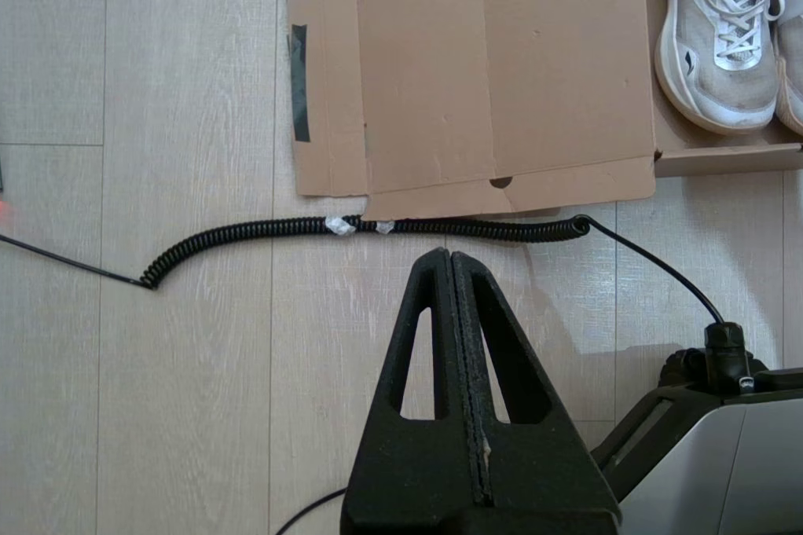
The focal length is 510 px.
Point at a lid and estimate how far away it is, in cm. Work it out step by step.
Location: (499, 95)
Edges: (291, 110), (654, 110)
Size in the image = 654 − 291 = 363 px
Real size ≈ 39.6 cm
Depth = focal length × real size / size in the image = 510 × 39.6 / 363 = 55.6 cm
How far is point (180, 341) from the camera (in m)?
0.608
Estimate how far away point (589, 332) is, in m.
0.611
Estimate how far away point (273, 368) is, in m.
0.609
